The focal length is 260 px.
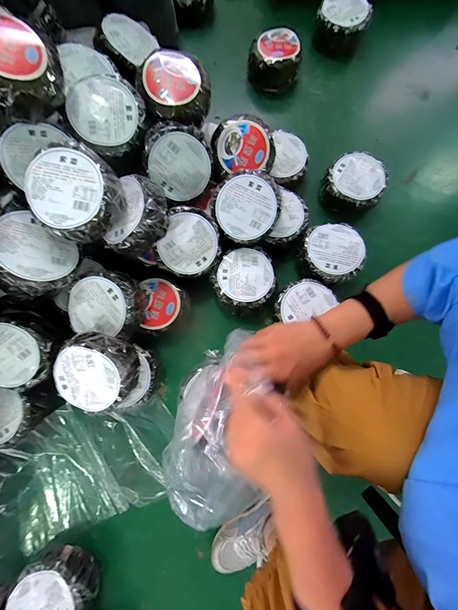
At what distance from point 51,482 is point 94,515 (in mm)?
144

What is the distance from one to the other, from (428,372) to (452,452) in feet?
2.201

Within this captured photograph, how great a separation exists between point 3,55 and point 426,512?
35.27 inches

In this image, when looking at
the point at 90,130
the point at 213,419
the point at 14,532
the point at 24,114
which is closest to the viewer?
the point at 213,419

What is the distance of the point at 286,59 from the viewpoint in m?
0.822

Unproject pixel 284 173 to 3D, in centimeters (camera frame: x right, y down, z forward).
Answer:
(16.6, -39.4, 76.3)

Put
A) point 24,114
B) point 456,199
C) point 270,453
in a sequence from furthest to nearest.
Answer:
point 456,199
point 24,114
point 270,453

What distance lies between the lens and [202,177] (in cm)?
67.3

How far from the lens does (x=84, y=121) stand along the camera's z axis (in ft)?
1.881

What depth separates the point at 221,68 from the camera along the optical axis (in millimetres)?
974

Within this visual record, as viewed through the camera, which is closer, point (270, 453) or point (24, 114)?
point (270, 453)

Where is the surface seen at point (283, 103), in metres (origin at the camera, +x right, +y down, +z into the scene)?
(0.200, -0.740, 0.937)

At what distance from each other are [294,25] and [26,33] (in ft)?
2.822

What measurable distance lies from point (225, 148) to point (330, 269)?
1.423 feet

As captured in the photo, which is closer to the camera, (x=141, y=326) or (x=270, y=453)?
(x=270, y=453)

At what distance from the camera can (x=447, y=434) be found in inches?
9.00

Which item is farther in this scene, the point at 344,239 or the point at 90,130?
the point at 344,239

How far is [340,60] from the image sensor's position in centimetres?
96.8

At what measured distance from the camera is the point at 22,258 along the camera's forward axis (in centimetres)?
51.3

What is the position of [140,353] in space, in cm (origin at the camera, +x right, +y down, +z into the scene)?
(-23.0, 12.6, 66.0)

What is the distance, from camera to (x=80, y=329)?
614 millimetres

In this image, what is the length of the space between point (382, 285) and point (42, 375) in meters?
0.737

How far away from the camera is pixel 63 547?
2.073 feet
